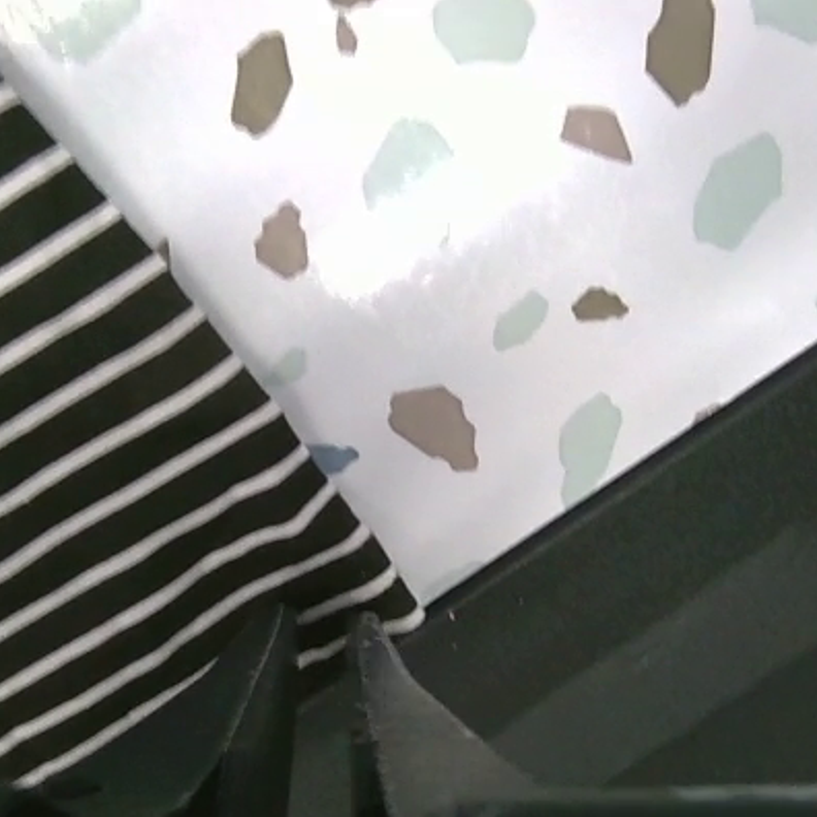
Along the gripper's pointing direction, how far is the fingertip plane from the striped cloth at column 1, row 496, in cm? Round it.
1
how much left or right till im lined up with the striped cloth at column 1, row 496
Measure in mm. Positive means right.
-53
